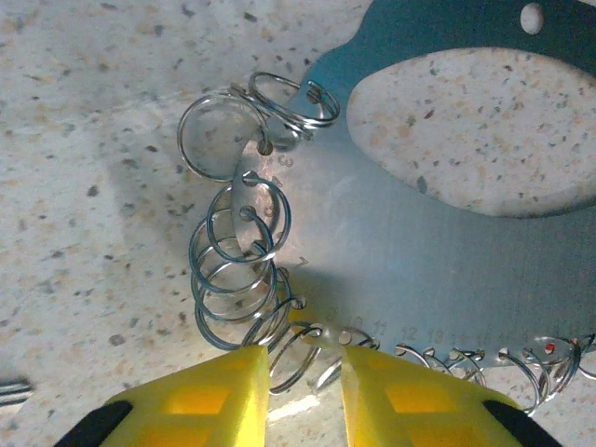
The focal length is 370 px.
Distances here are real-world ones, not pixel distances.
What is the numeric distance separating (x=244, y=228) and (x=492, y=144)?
8.3 centimetres

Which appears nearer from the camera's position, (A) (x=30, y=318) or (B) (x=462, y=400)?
(B) (x=462, y=400)

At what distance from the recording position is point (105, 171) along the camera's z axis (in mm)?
89

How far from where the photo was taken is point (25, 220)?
8.7 cm

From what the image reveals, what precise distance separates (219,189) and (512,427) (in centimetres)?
7.9

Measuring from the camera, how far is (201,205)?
9.7cm

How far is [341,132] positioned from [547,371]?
0.391ft

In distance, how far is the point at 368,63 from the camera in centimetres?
10.2

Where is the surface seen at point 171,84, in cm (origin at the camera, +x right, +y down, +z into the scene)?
(-3.2, -3.5, 9.0)

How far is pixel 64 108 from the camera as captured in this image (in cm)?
8.5

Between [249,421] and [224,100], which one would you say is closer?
[249,421]

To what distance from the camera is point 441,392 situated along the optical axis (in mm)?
67

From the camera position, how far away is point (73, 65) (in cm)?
8.4

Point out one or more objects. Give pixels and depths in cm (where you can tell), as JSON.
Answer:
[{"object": "keyring", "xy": [416, 354]}, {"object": "bench", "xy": [84, 186], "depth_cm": 8.9}]

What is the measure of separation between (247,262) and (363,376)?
0.149 ft

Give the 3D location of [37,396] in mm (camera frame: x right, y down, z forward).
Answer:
(-68, 44, 94)

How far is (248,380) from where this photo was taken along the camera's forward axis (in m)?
0.071
